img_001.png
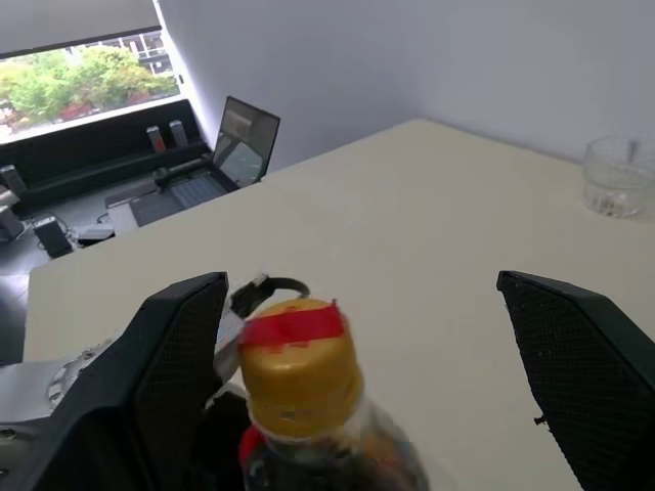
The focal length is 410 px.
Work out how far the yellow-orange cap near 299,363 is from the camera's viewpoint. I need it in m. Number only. 0.090
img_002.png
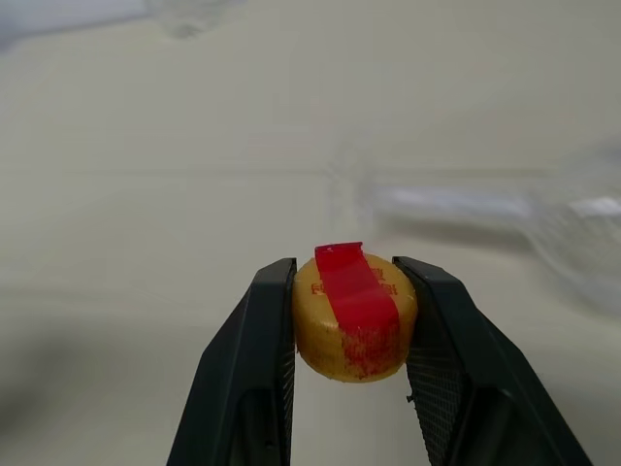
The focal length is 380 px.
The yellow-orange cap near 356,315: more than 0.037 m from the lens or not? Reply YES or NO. YES.
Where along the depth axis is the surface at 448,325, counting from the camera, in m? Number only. 0.066
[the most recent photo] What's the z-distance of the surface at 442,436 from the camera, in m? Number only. 0.067
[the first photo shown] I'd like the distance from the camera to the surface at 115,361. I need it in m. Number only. 0.062
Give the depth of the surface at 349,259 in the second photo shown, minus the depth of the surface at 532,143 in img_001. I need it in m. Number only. -0.578
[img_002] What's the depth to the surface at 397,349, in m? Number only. 0.073
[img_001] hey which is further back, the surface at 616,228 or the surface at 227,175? surface at 227,175
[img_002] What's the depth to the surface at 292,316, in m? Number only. 0.078
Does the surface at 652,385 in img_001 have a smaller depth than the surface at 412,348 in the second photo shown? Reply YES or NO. YES.
